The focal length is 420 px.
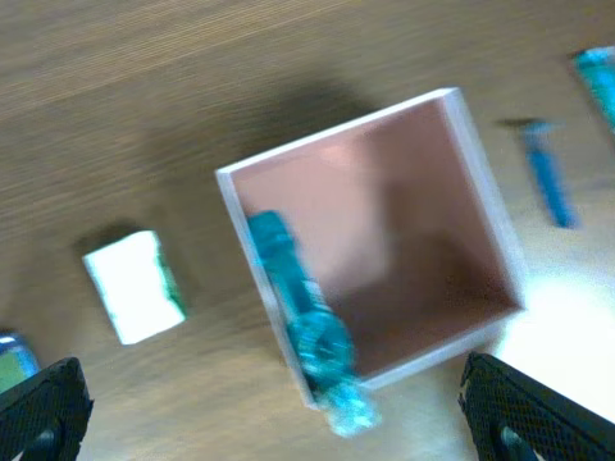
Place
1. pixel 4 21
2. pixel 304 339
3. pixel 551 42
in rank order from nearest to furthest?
pixel 304 339, pixel 4 21, pixel 551 42

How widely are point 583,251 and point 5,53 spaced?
60.2cm

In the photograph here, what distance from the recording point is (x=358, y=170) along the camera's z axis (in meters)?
0.41

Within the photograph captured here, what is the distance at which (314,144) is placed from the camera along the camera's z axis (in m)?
0.36

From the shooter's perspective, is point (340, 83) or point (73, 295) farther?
point (340, 83)

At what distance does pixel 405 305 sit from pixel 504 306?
3.50 inches

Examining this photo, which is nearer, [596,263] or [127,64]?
[127,64]

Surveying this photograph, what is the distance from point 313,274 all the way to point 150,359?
0.563 ft

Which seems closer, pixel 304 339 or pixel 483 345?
pixel 304 339

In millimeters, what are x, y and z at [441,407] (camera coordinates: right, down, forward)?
(133, 177, 423)

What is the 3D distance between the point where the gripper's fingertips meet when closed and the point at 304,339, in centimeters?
21.0

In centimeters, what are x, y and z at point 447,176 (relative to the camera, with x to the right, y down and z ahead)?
(12.2, -4.8, 37.2)

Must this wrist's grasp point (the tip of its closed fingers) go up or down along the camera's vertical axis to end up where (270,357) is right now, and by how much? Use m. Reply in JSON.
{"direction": "down", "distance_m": 0.088}

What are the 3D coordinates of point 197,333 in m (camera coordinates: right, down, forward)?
(-0.103, 0.097, 0.385)

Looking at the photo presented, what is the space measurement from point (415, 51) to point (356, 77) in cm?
6.8

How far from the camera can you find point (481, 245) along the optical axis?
37.3 cm

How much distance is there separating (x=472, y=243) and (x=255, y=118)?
0.762 ft

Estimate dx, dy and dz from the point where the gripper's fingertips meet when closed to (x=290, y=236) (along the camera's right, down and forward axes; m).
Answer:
(-0.007, -0.029, 0.234)

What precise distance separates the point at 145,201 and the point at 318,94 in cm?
19.6

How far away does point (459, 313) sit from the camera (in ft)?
1.27

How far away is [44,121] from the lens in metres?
0.37

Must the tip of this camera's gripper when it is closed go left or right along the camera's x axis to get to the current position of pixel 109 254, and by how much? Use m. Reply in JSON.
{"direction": "left", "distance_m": 0.163}

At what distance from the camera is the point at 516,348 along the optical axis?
43.7cm

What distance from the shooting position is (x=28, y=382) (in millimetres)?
75

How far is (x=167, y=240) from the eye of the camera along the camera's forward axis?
0.38m

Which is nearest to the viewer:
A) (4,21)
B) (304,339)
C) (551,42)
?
(304,339)

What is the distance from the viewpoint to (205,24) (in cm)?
39.3
